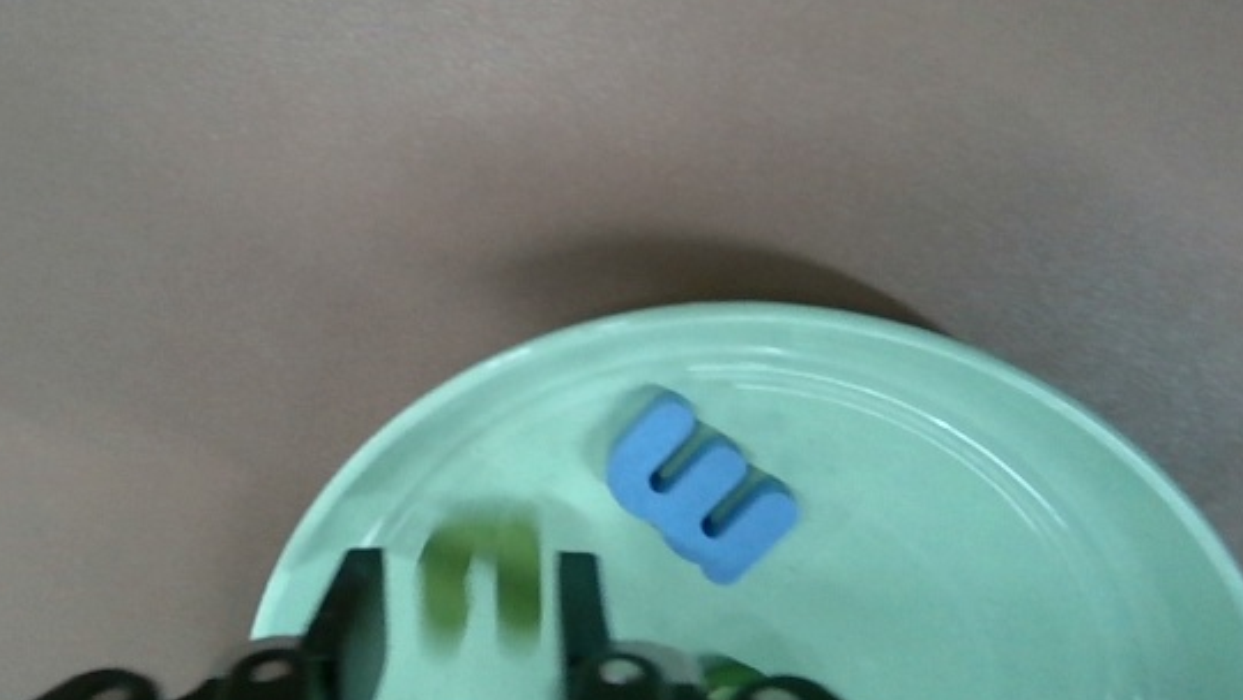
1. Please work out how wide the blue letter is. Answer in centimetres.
2.3 cm
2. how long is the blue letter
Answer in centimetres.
3.7 cm
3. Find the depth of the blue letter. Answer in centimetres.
17.8 cm
